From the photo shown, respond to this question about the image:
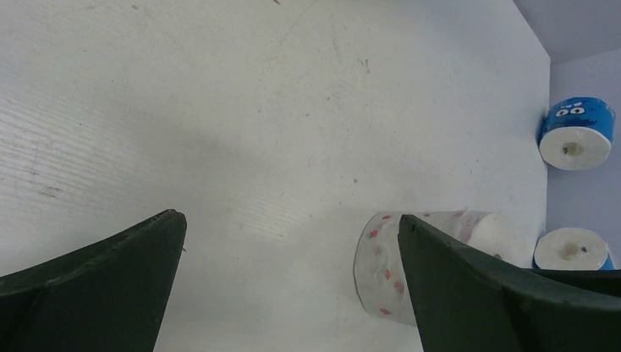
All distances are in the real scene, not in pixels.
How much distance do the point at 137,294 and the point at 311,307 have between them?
237 millimetres

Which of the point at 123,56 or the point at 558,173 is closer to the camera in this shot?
the point at 123,56

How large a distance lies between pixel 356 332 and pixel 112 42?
321 mm

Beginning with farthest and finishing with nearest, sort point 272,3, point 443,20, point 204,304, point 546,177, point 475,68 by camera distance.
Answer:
point 546,177
point 475,68
point 443,20
point 272,3
point 204,304

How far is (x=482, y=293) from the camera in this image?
8.1 cm

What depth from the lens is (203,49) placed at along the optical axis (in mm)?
272

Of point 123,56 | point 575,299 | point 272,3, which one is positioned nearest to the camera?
point 575,299

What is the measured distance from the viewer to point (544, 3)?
0.71m

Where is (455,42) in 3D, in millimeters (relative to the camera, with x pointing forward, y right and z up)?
(539, 212, 195)

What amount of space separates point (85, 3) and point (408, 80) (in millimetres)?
345

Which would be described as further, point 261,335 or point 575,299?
point 261,335

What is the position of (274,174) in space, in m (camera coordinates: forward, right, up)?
(0.307, -0.030, 0.001)

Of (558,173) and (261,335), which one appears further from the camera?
(558,173)

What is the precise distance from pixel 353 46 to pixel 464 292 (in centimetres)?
33.9

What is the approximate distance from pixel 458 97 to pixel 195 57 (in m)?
0.40

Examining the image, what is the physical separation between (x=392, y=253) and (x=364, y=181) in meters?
0.08

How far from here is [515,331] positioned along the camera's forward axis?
68 mm

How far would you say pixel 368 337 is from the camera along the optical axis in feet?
1.21

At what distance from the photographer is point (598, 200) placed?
72.6 cm

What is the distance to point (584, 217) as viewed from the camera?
734mm

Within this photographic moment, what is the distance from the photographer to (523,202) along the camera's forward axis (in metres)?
0.67

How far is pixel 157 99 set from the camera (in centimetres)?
24.7

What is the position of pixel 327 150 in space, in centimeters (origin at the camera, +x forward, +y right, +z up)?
(35.0, 1.6, 2.5)
